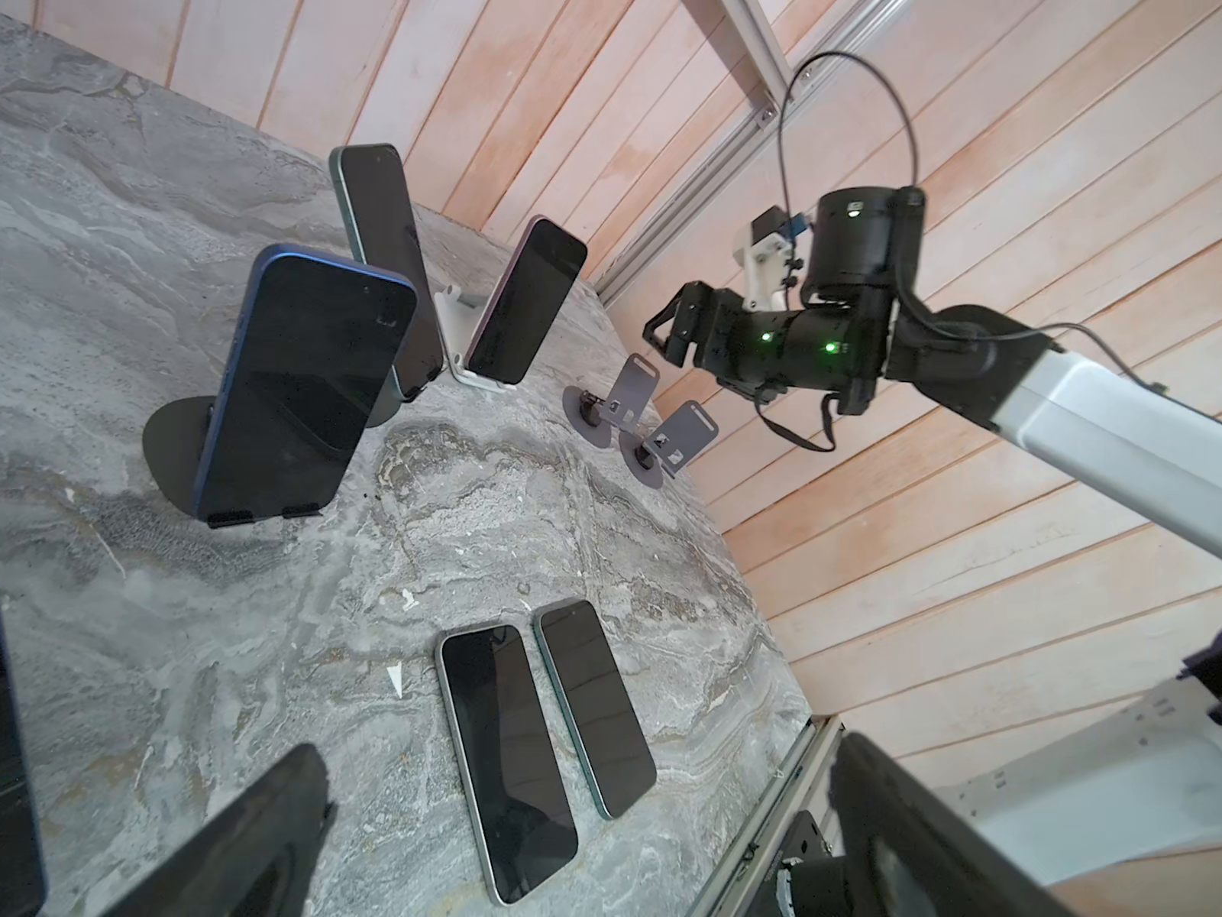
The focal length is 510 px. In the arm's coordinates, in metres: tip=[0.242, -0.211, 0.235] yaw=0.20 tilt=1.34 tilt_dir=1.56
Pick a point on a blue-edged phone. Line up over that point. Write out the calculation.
Blue-edged phone: at (325, 310)
Where the gripper would land: below the image
Offset right in the image ≈ -0.075 m
Offset up in the image ≈ 0.173 m
Image right, in the arm's axes = (cos(yaw), sin(yaw)) = (cos(0.20), sin(0.20)) = (0.980, 0.199)
Image up, in the arm's axes = (-sin(yaw), cos(yaw)) = (-0.199, 0.980)
Move = offset right * image right + offset up * image up = -0.075 * (0.980, 0.199) + 0.173 * (-0.199, 0.980) = (-0.108, 0.155) m
Target = tip + move = (0.242, -0.211) + (-0.108, 0.155) = (0.134, -0.056) m
Length of the move = sqrt((-0.108)^2 + 0.155^2) = 0.189 m
Lined up already (within 0.02 m)? 0.189 >= 0.02, so no
